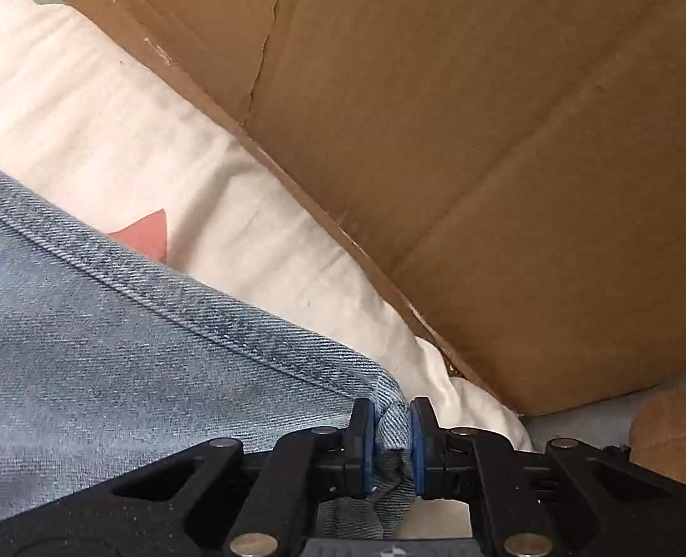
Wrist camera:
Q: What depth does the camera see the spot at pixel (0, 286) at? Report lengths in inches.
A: 4.7 in
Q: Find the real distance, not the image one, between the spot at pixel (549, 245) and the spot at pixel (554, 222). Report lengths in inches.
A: 0.3 in
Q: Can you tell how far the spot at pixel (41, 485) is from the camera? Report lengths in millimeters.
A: 101 mm
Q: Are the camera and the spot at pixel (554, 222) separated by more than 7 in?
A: No
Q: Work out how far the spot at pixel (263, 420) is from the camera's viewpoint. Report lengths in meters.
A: 0.135 m
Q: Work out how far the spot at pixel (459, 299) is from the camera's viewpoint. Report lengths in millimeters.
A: 174 mm
